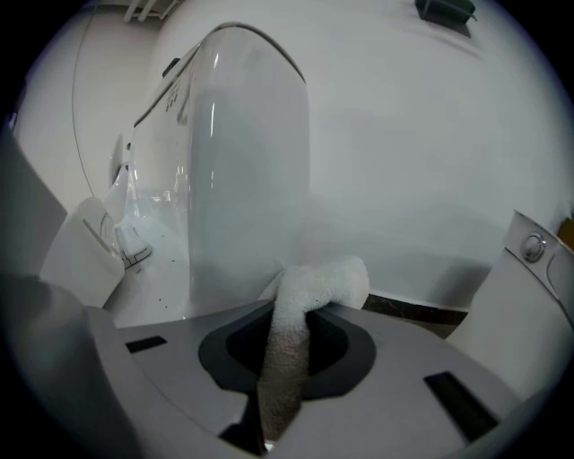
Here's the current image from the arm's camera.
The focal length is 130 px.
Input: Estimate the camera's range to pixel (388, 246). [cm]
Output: In camera coordinates, pixel (388, 246) has a depth of 31.9 cm.
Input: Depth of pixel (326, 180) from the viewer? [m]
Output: Measured from the camera, pixel (326, 180) is 0.360 m away.
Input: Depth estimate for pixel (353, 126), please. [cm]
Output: Seen from the camera, pixel (353, 126) lies at a depth of 29.1 cm.
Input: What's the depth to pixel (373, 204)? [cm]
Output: Relative to the camera, pixel (373, 204) sits at a depth of 32.1 cm.
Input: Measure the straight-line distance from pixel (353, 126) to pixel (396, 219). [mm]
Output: Pixel (353, 126) and pixel (396, 219) are 272 mm apart.
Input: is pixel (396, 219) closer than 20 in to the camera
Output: Yes
